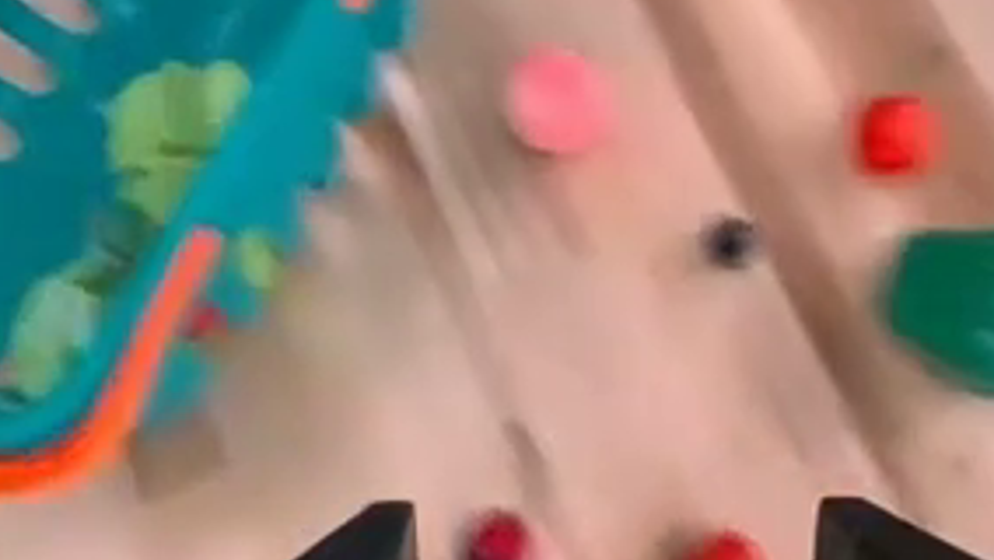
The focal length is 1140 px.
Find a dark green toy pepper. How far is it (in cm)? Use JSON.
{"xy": [985, 299], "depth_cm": 31.3}
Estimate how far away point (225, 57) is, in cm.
39.1
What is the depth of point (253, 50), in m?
0.390
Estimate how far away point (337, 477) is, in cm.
35.4
